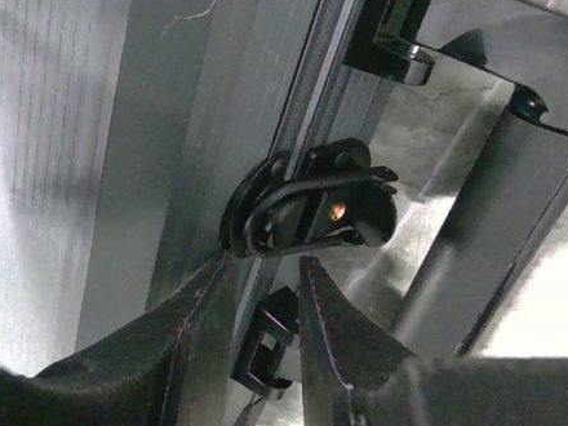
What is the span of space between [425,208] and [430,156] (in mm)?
18

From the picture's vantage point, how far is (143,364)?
76 millimetres

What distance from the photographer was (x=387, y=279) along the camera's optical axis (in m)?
0.20

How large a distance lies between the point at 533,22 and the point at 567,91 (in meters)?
0.02

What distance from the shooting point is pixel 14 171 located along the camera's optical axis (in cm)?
14.7

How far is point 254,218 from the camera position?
0.14m

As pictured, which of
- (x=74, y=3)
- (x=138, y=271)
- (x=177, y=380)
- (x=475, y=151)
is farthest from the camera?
(x=475, y=151)

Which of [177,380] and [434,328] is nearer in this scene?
[177,380]

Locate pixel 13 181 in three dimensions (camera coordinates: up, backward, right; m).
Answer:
(0.008, -0.149, -0.072)

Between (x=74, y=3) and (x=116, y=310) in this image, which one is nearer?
(x=74, y=3)

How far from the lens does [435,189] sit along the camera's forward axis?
0.604 feet

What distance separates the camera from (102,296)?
138mm

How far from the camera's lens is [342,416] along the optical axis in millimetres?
47

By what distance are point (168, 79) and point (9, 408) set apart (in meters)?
0.08

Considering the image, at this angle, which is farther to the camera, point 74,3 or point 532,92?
point 532,92

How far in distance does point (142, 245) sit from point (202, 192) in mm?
18

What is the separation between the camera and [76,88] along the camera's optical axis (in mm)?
118

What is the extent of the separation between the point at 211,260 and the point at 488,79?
98 mm

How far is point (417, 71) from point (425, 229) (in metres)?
0.07

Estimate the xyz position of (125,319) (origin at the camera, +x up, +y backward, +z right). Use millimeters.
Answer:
(-27, -141, -40)

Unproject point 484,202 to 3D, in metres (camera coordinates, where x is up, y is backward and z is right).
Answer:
(0.003, -0.155, 0.055)

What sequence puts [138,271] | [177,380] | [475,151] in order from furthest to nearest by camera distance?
[475,151]
[138,271]
[177,380]

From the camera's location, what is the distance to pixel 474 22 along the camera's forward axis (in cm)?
12.6
